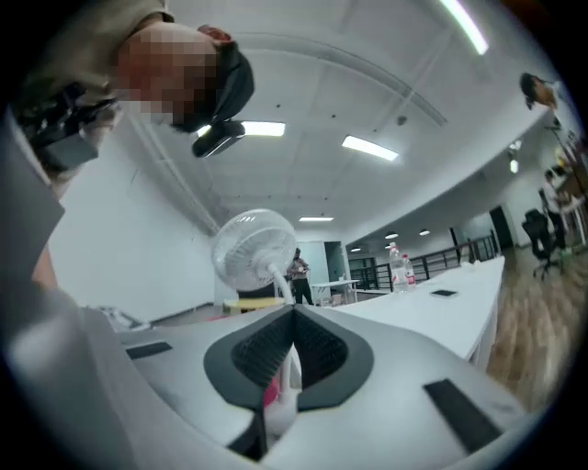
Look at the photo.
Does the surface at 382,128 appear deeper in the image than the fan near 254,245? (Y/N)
Y
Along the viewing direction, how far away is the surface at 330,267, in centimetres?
Looks like 538.7 centimetres.
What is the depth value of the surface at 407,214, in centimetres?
It's roughly 286.4 centimetres from the lens.
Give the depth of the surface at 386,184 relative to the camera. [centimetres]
It's 338.1 centimetres away.
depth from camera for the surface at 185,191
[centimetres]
Somewhere near 230.5 centimetres.
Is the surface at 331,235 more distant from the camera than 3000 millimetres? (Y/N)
Y
